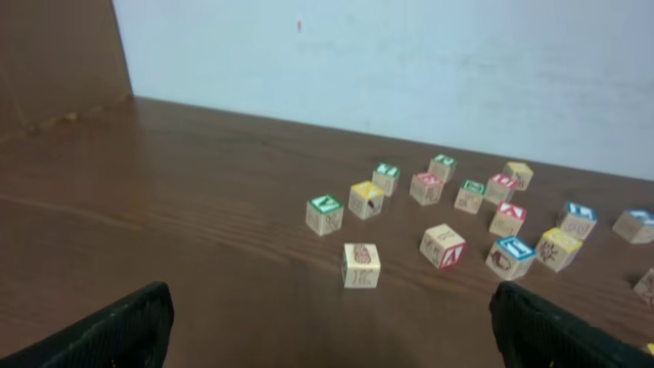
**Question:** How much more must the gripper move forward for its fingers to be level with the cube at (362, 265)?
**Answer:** Approx. 16.1 centimetres.

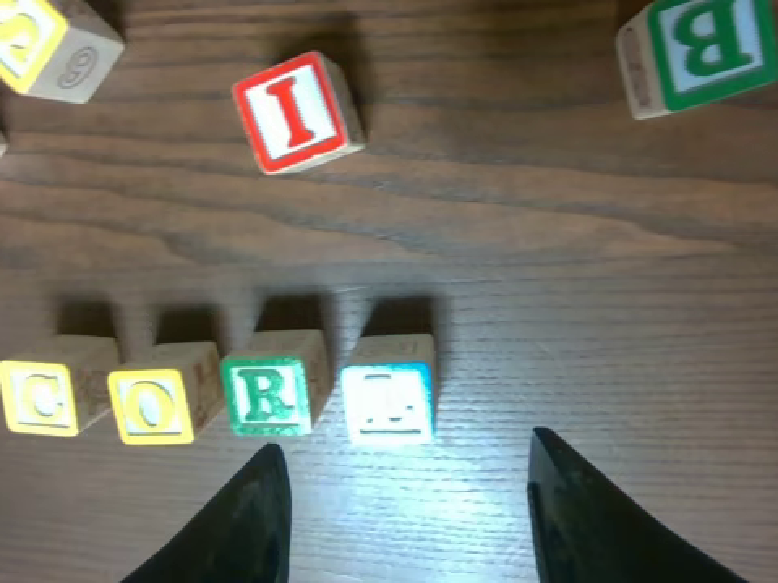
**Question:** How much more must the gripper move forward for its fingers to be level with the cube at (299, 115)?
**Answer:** Approx. 9.6 centimetres.

